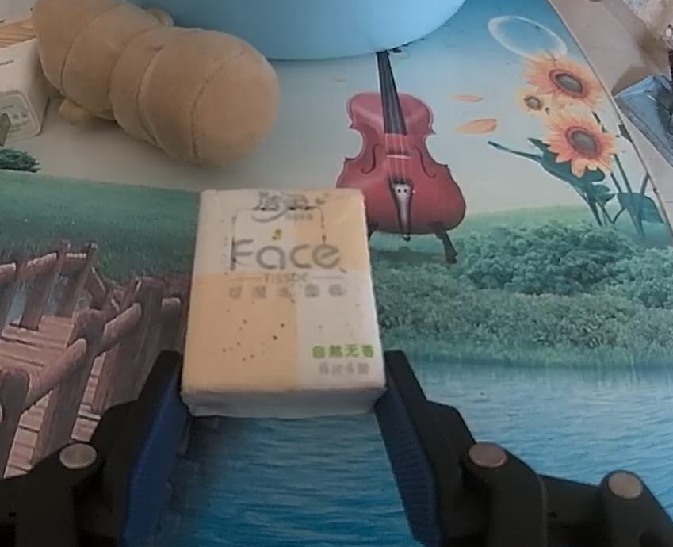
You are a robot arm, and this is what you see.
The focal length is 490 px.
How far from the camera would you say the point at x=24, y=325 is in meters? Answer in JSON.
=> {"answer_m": 0.126}
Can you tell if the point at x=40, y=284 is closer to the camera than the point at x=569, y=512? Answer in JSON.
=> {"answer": false}
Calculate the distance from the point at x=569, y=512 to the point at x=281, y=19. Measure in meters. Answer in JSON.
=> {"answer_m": 0.177}
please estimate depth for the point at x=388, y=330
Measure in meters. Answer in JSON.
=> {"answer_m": 0.137}
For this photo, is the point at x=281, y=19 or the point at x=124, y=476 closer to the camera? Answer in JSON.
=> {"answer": "point at x=124, y=476"}
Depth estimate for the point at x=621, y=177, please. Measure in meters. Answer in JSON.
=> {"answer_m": 0.180}
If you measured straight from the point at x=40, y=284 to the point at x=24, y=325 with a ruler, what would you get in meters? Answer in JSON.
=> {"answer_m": 0.015}
